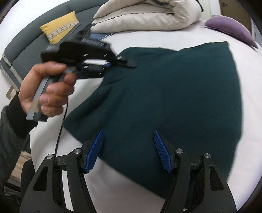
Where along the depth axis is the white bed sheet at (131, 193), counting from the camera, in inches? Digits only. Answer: 4.0
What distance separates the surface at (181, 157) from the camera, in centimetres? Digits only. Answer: 6.8
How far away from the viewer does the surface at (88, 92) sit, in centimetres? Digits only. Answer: 26.0
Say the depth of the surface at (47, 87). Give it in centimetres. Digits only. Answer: 12.4
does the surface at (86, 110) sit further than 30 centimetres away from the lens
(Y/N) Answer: N
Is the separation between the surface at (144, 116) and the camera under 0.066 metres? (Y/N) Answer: N
